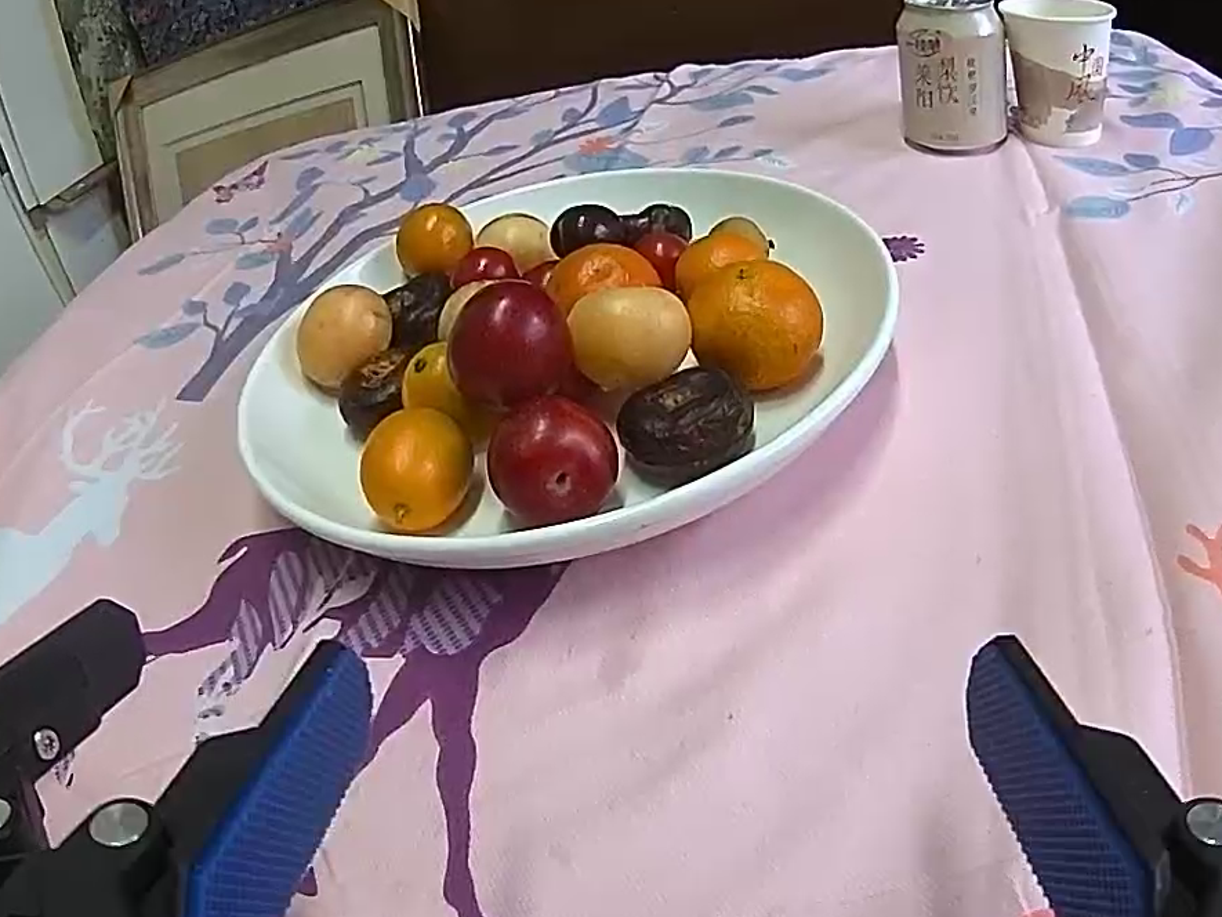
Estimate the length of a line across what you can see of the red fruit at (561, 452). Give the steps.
Physical size ≈ 3.7 cm
Edge pixels: (507, 507), (597, 417)
Size in pixels = √((597 - 507)² + (507 - 417)²) = 127 px
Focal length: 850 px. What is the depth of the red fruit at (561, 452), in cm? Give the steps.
Depth = focal length · physical size / size in pixels = 850 · 3.7 / 127 = 24.8 cm
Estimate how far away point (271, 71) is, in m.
1.20
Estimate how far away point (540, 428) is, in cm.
24.5
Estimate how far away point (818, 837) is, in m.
0.18
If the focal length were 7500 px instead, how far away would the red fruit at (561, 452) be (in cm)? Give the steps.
Depth = focal length · physical size / size in pixels = 7500 · 3.7 / 127 = 218.5 cm
